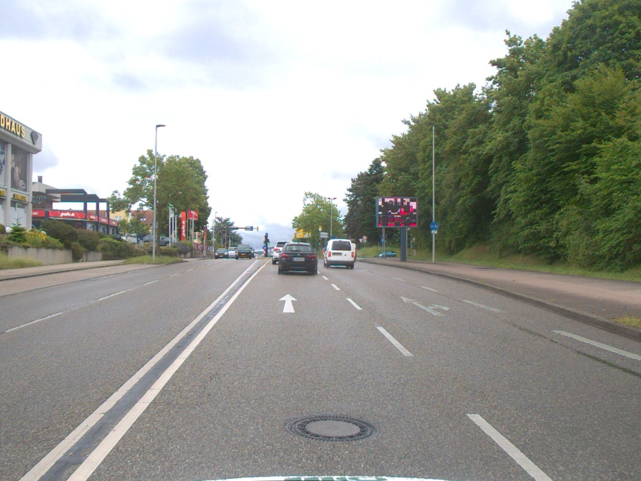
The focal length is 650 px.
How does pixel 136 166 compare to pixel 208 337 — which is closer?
pixel 208 337

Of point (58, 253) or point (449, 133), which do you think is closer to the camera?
point (58, 253)

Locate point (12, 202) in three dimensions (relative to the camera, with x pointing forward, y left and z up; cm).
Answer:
(5099, 2464, 292)

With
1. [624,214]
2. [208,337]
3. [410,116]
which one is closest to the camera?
[208,337]

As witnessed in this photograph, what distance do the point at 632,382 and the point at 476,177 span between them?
4060cm

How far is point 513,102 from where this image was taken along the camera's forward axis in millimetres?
43429

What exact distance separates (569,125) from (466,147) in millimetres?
13569

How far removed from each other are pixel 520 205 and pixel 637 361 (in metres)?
30.5

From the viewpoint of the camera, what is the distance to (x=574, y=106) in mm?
33025

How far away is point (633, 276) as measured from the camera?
24173mm

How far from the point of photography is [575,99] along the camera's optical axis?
109 feet

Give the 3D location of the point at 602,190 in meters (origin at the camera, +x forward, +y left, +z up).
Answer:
(29.75, -12.78, 2.14)

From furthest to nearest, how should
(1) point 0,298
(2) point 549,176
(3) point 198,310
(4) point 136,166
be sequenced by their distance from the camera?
(4) point 136,166
(2) point 549,176
(1) point 0,298
(3) point 198,310

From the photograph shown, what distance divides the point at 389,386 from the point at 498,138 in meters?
37.1

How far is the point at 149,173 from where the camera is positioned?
5175cm

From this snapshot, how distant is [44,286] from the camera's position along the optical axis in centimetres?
2278

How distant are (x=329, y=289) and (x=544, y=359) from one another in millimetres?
12012

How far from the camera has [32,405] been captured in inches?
236

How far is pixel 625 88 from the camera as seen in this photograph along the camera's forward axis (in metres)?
32.1

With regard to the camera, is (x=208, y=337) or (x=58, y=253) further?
(x=58, y=253)

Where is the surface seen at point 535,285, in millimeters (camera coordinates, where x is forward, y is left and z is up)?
(22086, -7248, -1455)

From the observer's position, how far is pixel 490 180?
48.6 meters

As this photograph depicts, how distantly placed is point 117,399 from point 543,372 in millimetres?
5051
